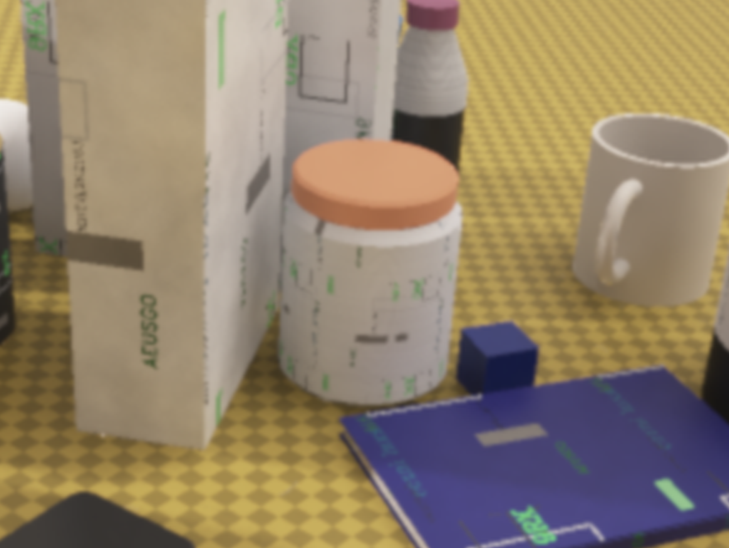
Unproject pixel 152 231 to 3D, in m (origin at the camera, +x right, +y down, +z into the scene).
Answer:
(-0.091, -0.018, 0.617)

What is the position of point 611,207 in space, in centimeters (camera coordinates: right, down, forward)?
(13.3, -3.6, 77.3)

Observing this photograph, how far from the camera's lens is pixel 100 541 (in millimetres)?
585

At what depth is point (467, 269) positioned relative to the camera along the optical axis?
2.788ft

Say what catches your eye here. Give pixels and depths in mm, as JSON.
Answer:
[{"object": "mug", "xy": [653, 209], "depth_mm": 795}, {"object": "book", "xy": [564, 474], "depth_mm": 646}]

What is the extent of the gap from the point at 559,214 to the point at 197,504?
38.9 centimetres

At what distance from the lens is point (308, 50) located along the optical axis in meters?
0.745

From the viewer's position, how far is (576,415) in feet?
2.271

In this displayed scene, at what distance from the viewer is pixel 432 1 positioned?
817 mm

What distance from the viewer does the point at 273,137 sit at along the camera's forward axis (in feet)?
2.372

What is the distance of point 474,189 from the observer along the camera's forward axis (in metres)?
0.957

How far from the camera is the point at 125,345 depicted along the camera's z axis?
64.5 cm
